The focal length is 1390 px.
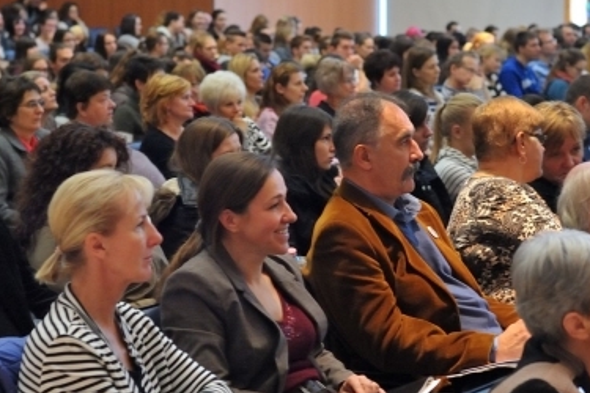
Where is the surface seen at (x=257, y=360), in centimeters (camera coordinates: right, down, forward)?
(-10, 42, 358)

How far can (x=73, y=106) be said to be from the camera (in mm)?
6834

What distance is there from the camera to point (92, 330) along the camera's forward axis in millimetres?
3076

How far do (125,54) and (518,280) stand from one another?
23.5 ft

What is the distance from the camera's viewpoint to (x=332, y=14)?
21.2 metres

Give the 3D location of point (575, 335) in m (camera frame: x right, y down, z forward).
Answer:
(0.59, 0.29, 2.93)

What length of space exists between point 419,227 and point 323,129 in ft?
2.66

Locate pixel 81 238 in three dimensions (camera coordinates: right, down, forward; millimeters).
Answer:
(-483, 93, 3164)

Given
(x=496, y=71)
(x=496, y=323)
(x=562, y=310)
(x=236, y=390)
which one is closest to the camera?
(x=562, y=310)

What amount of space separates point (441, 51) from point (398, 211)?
930cm

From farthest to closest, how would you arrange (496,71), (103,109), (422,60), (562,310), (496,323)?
(496,71), (422,60), (103,109), (496,323), (562,310)

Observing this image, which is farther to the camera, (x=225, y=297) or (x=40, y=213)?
(x=40, y=213)

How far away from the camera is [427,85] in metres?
9.41

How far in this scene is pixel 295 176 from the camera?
509 centimetres

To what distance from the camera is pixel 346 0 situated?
21.6 meters

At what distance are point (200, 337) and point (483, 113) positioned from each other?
1482mm

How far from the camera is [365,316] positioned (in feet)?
12.5

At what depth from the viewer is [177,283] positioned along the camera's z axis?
141 inches

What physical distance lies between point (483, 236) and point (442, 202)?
1.30 metres

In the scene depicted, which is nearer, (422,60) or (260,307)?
(260,307)

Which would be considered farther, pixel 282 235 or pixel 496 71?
pixel 496 71

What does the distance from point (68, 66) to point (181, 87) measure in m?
1.83

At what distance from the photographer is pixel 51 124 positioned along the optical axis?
26.5 ft
